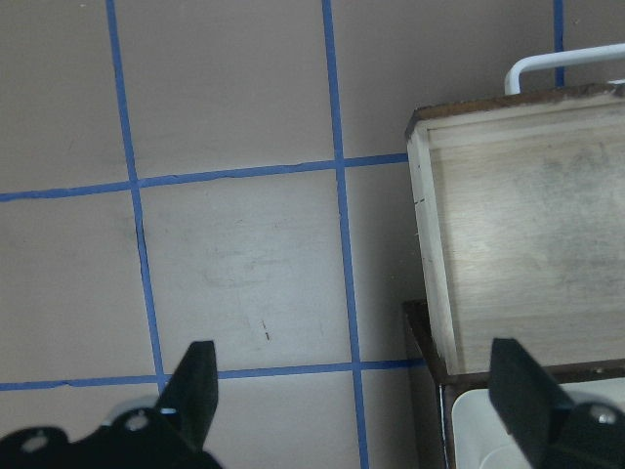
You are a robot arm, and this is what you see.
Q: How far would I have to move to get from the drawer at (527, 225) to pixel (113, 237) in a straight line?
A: approx. 45.0cm
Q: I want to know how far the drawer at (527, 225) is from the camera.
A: approx. 39.0cm
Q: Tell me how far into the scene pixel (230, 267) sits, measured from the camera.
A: approx. 53.6cm
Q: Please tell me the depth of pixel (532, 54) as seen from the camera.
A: approx. 48.6cm
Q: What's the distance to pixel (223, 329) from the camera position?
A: approx. 54.6cm
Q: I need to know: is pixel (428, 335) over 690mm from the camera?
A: nope
